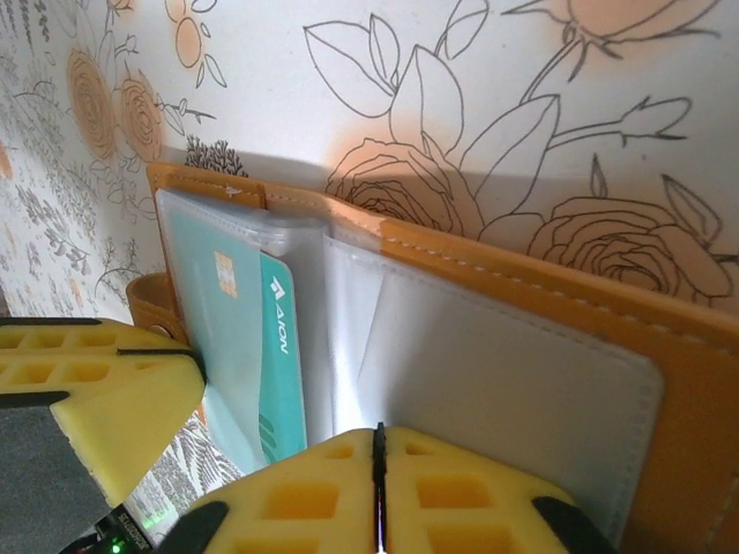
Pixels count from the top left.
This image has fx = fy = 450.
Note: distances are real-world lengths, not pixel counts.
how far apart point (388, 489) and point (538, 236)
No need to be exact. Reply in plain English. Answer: Measured in 3D, the distance from point (388, 489) to point (538, 236) is 5 cm.
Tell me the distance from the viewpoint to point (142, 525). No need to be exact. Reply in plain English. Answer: Point (142, 525) has a depth from the camera of 36 cm.
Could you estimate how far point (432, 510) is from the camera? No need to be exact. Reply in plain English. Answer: The camera's distance to point (432, 510) comes out to 6 cm.
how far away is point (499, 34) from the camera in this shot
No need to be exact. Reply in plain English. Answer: The distance from the camera to point (499, 34) is 7 cm.
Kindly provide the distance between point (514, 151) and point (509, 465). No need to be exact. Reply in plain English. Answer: The vector from point (514, 151) to point (509, 465) has a length of 5 cm.
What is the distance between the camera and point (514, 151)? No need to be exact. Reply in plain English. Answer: Point (514, 151) lies at roughly 7 cm from the camera.
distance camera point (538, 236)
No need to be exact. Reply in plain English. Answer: The picture puts point (538, 236) at a depth of 7 cm.
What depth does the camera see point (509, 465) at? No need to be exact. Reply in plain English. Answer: The distance from the camera to point (509, 465) is 7 cm.
